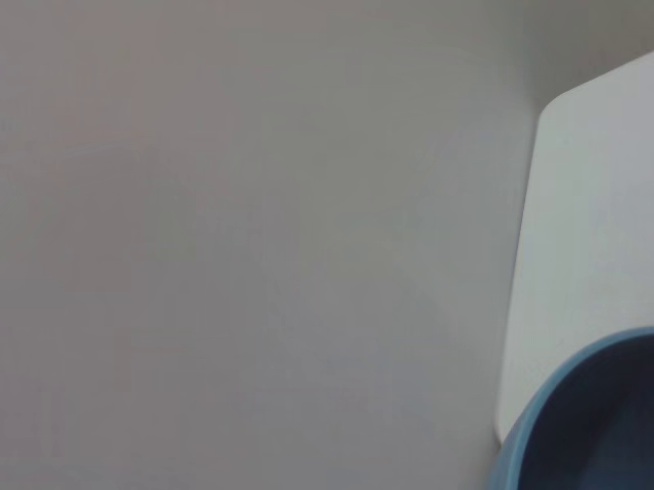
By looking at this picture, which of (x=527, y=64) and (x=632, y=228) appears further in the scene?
(x=527, y=64)

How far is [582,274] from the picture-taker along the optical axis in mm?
503

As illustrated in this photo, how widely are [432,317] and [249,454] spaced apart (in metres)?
0.191

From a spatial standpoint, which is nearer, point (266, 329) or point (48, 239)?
point (48, 239)

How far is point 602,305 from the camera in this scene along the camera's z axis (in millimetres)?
470

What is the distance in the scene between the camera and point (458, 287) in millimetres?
502

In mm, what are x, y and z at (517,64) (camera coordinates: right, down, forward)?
(211, -196, 670)

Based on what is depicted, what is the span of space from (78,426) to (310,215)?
7.52 inches

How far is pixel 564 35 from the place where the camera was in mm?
778

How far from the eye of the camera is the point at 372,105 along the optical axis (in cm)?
47.9

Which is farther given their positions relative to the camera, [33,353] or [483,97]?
[483,97]

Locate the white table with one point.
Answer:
(594, 235)

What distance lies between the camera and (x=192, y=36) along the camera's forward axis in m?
0.371

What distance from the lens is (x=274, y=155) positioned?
0.397 meters

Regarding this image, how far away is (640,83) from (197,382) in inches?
20.14

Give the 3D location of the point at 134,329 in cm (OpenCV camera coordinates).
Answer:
(-9.2, 4.1, 31.1)

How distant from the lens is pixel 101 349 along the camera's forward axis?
29.8cm

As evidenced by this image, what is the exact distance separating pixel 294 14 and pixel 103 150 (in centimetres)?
18.8
